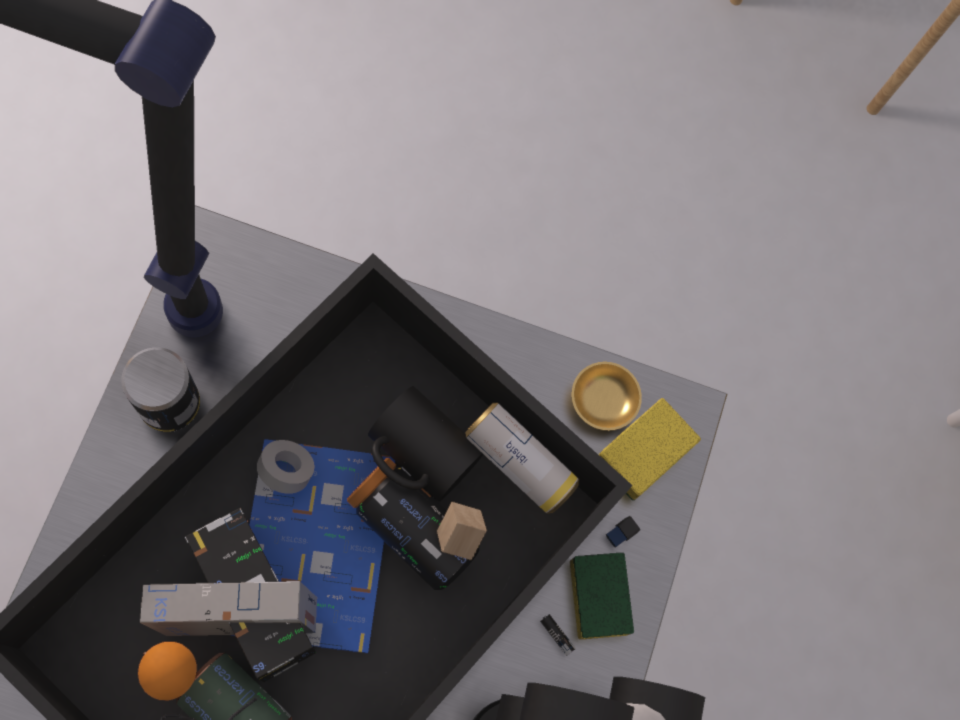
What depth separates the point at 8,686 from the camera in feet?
4.526

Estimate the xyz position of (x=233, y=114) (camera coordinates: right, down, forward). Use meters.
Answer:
(-0.501, -0.499, 2.515)

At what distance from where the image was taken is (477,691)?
1.423m

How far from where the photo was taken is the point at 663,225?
252.9 cm

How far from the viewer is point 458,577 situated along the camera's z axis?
1456mm

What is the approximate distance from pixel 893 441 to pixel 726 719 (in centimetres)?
64.2

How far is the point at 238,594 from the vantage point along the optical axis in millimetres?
1321

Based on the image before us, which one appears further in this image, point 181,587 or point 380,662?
point 380,662

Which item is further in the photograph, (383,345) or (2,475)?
(2,475)

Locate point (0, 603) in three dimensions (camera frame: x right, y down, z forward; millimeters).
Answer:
(-853, 433, 2201)

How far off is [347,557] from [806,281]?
1413 millimetres

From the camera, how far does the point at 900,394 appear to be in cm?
246.9

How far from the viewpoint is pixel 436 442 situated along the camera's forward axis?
1.394 m

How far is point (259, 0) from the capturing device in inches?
102.17

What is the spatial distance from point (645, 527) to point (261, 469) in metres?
0.463

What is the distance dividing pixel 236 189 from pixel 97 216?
10.78 inches

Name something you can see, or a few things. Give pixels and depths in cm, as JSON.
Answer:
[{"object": "battery", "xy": [557, 634], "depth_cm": 143.6}, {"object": "can", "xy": [522, 458], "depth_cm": 138.2}]

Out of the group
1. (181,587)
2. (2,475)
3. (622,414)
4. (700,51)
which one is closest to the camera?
(181,587)
